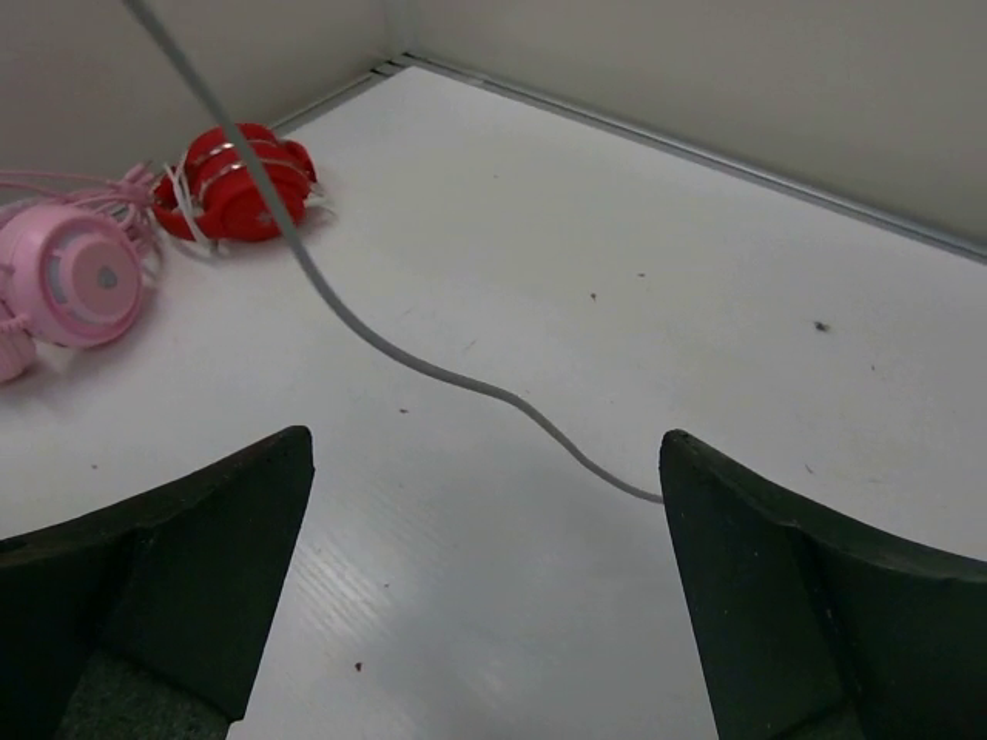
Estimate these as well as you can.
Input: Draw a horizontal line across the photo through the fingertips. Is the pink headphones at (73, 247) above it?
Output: Yes.
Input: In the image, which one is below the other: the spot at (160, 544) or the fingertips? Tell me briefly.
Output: The spot at (160, 544) appears below the fingertips in the image.
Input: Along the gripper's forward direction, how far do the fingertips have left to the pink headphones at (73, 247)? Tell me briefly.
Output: Around 250 mm forward.
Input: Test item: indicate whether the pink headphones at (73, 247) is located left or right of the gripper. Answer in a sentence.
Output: It's left for the pink headphones at (73, 247).
